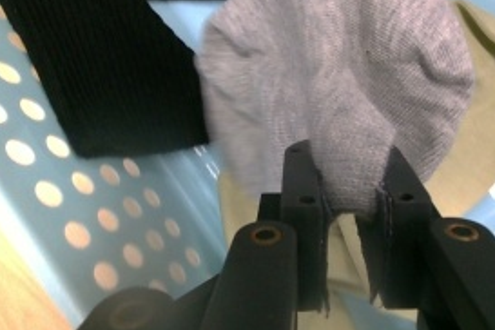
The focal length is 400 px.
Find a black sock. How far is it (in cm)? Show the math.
Location: (111, 58)
Endpoints: (33, 62), (145, 3)
Size in the image = sqrt((145 - 33)^2 + (62 - 3)^2) = 127 px
True size: about 5.0 cm
Distance = focal length * true size / size in the image = 400 * 5.0 / 127 = 15.7 cm
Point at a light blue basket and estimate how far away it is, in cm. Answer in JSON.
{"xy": [111, 220], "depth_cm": 13.5}
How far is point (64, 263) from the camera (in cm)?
10.9
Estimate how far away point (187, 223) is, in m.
0.177
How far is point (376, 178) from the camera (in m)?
0.084
